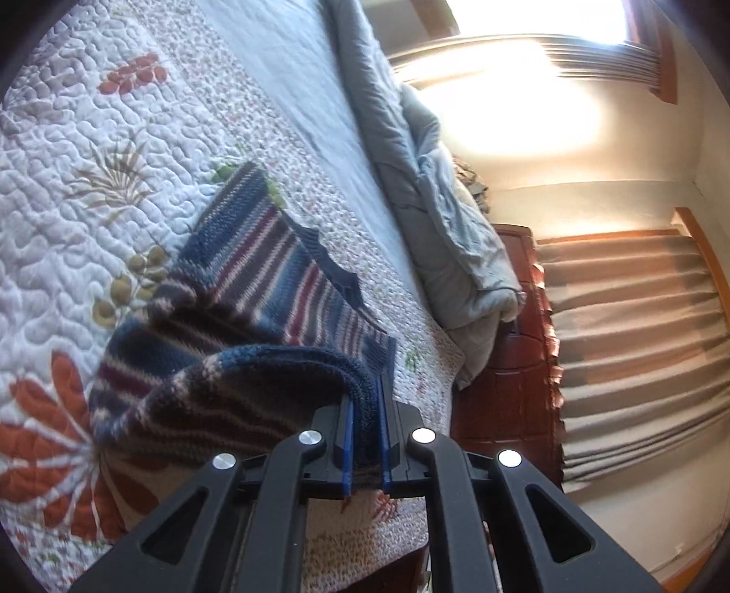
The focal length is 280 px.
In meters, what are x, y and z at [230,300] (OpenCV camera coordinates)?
(-0.123, -0.009, 0.237)

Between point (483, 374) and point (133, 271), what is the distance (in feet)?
4.558

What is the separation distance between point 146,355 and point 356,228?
501 millimetres

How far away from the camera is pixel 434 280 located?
0.942 m

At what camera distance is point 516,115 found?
4.427ft

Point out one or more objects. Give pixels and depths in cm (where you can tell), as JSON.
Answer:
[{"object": "floral quilt", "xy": [68, 191]}, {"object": "grey rumpled duvet", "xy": [433, 218], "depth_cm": 83.8}, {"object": "small striped knit sweater", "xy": [256, 292], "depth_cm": 27.4}]

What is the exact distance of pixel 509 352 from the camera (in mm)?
1286

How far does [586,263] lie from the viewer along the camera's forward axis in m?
1.249

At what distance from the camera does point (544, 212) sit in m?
1.691

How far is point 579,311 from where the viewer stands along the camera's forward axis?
1.198 metres

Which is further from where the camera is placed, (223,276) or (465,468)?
(223,276)

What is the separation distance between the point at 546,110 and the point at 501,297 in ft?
4.898

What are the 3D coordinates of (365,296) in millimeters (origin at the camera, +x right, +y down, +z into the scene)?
(2, -28, 581)

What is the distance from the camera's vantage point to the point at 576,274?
1.295m

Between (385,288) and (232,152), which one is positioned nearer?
(232,152)

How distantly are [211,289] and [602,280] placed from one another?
1836mm

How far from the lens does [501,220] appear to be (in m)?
1.809

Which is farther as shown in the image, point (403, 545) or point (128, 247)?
point (403, 545)
